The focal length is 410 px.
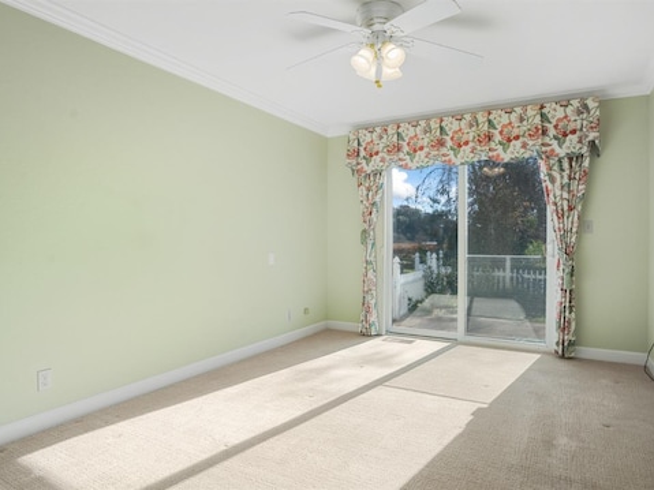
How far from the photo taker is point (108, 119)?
2.92 metres

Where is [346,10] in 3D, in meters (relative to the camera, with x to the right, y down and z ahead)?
(0.12, -1.40, 2.47)

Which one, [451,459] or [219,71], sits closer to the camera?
[451,459]

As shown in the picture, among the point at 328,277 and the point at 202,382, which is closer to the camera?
the point at 202,382

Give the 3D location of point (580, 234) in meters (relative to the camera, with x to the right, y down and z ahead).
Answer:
(2.45, -0.11, 3.87)

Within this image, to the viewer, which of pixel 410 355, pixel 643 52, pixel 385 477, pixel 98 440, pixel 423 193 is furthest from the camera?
pixel 423 193

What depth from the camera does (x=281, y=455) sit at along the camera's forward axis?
7.29ft

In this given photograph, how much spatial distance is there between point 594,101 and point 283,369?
3695 mm

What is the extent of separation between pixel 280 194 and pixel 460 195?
6.47ft

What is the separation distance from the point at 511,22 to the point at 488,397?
253 centimetres

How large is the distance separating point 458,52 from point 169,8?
5.90 ft

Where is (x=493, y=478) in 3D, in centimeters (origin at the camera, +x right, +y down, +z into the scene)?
(80, 112, 194)

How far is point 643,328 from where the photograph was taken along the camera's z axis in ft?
11.8

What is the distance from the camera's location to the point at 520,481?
191 cm

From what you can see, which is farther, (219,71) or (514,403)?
(219,71)

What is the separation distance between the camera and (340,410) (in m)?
2.79

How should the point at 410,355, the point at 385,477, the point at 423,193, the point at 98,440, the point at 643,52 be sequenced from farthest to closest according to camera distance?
1. the point at 423,193
2. the point at 410,355
3. the point at 643,52
4. the point at 98,440
5. the point at 385,477

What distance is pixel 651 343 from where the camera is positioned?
3435 mm

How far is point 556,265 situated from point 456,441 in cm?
242

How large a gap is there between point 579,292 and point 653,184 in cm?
115

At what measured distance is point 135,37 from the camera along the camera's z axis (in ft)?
9.62

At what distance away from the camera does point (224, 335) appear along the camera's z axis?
12.5 feet

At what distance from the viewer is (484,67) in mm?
3222
